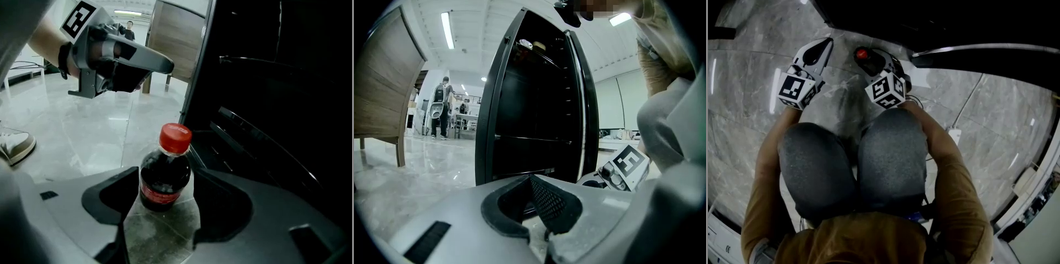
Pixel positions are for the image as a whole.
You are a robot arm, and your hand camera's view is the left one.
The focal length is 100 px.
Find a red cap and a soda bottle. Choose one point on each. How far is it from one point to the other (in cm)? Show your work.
Red cap: at (174, 138), depth ≈ 9.0 cm
Soda bottle: at (163, 184), depth ≈ 8.8 cm
Difference across the image ≈ 4.8 cm
Depth difference = 9.0 - 8.8 = 0.2 cm
Total distance = √(difference across the image² + depth difference²) = √(4.8² + 0.2²) = 4.8 cm
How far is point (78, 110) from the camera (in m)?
0.39
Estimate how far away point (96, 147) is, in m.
0.24
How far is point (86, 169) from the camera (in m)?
0.18
